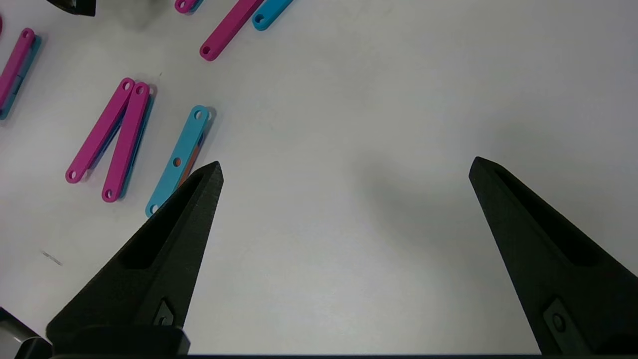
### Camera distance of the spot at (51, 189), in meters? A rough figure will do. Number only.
0.36

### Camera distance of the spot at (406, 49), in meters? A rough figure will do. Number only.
0.28

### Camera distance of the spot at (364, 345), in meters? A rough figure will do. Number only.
0.25

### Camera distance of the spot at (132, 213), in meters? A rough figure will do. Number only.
0.33

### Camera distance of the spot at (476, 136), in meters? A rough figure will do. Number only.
0.25

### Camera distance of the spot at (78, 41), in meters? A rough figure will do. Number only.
0.39

